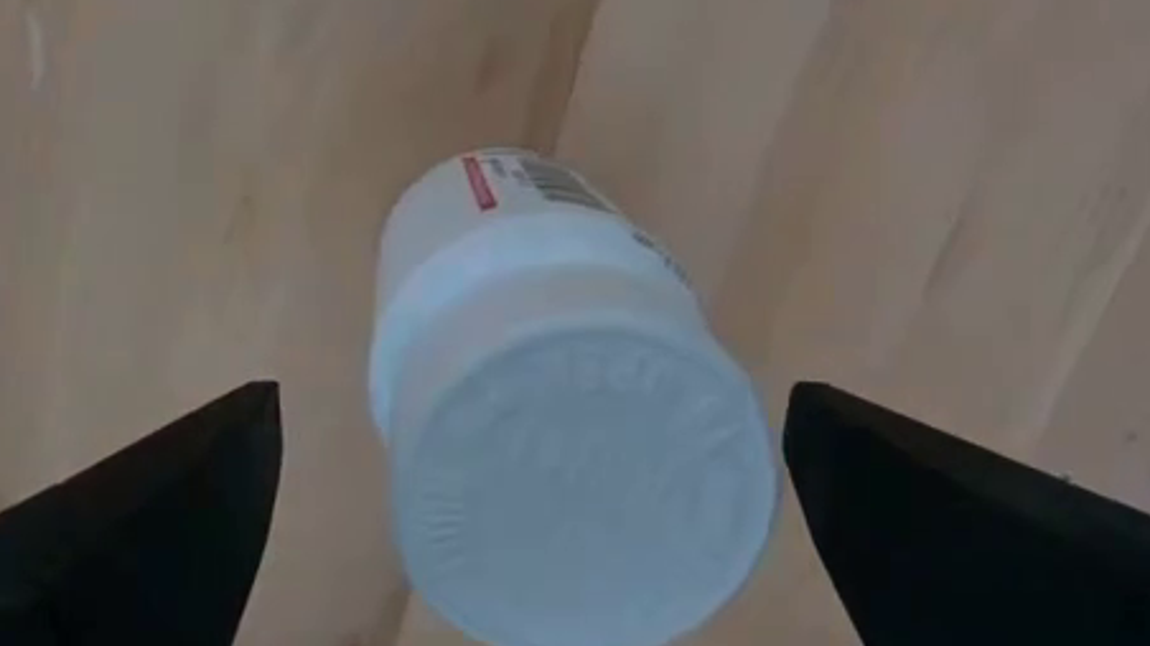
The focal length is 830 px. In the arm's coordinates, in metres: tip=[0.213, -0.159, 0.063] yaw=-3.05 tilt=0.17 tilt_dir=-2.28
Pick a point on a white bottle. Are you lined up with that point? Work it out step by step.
White bottle: pixel (571, 441)
Spot straight below the gripper: (544, 425)
Error right in the picture ≈ -0.002 m
Error up in the picture ≈ 0.008 m
Picture right, in the arm's axes = (cos(yaw), sin(yaw)) = (cos(-3.05), sin(-3.05)) = (-0.996, -0.091)
Picture up, in the arm's axes = (-sin(yaw), cos(yaw)) = (0.091, -0.996)
Move = error right · picture right + error up · picture up = -0.002 · (-0.996, -0.091) + 0.008 · (0.091, -0.996) = (0.003, -0.008) m
New position = tip + move = (0.213, -0.159) + (0.003, -0.008) = (0.216, -0.167) m
Distance to move = √(0.003² + (-0.008)²) = 0.009 m
Lined up (within 0.02 m)? 0.009 < 0.02, so yes
